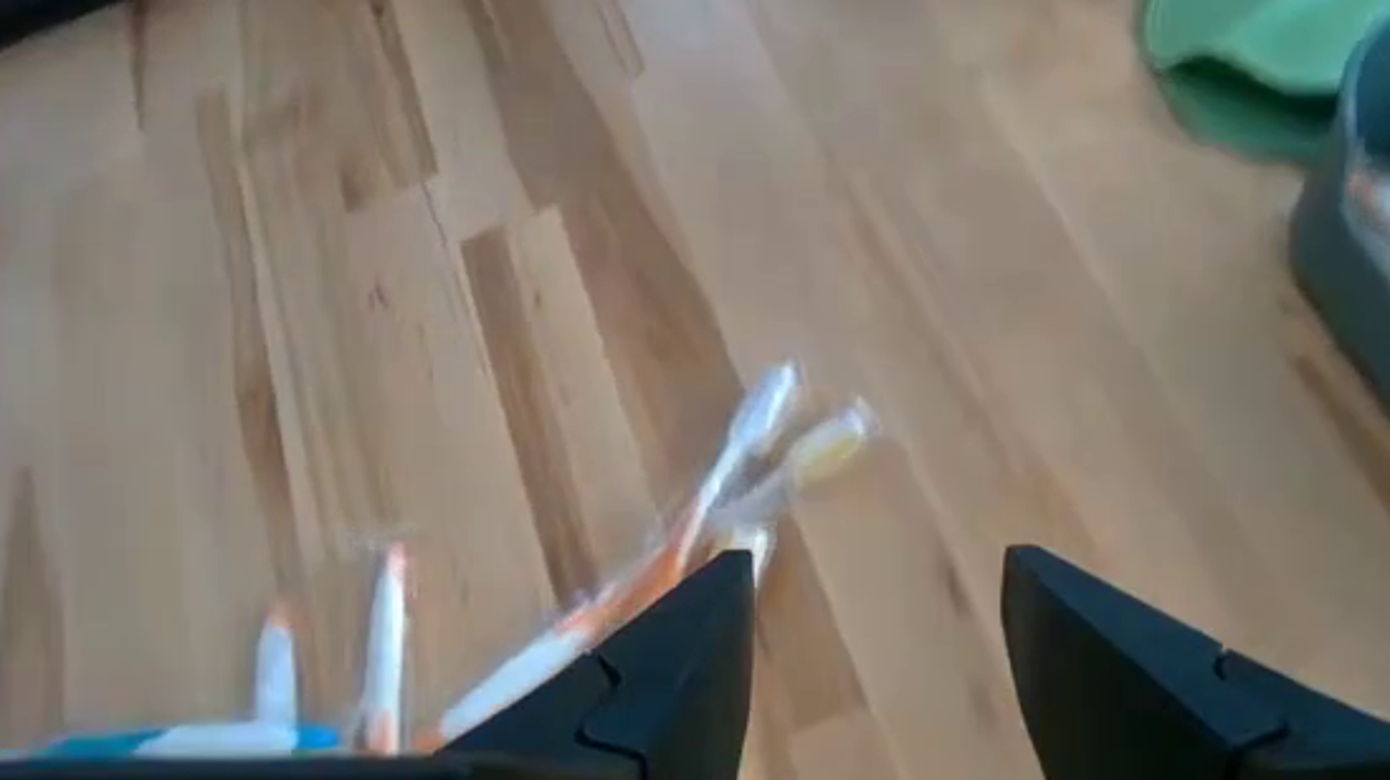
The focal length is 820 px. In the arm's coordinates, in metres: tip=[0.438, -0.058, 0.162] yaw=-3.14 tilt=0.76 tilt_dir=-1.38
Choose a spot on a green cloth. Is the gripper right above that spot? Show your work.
Green cloth: pixel (1249, 41)
Going straight down, the gripper lands at: (938, 682)
Offset right in the picture: about 0.126 m
Offset up in the picture: about 0.221 m
Picture right, in the arm's axes = (cos(yaw), sin(yaw)) = (cos(-3.14), sin(-3.14)) = (-1.000, -0.002)
Picture up, in the arm's axes = (-sin(yaw), cos(yaw)) = (0.002, -1.000)
Move = offset right * picture right + offset up * picture up = 0.126 * (-1.000, -0.002) + 0.221 * (0.002, -1.000) = (-0.126, -0.221) m
Target = tip + move = (0.438, -0.058) + (-0.126, -0.221) = (0.312, -0.279) m
Length of the move = sqrt((-0.126)^2 + (-0.221)^2) = 0.254 m
Lined up (within 0.02 m)? 0.254 >= 0.02, so no
